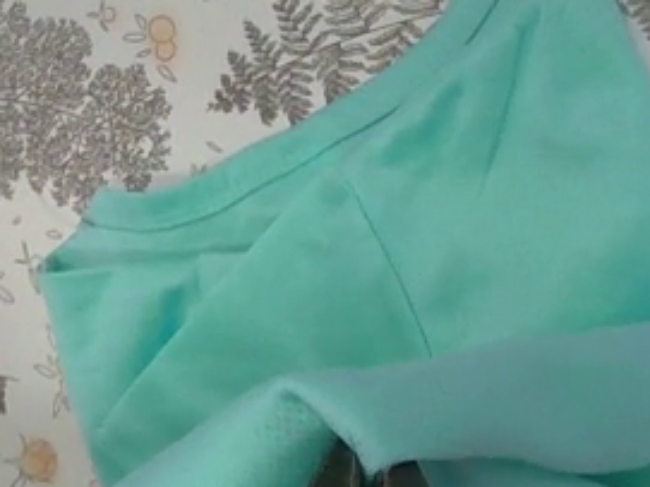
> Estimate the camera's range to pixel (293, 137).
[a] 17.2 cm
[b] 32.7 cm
b
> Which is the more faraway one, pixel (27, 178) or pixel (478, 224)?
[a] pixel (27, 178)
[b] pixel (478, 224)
a
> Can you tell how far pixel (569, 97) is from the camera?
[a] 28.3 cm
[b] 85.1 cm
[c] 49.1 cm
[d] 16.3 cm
a
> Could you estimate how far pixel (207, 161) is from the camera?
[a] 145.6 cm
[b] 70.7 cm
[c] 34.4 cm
c
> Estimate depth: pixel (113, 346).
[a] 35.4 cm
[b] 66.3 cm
a
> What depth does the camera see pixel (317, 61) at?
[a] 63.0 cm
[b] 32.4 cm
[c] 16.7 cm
b
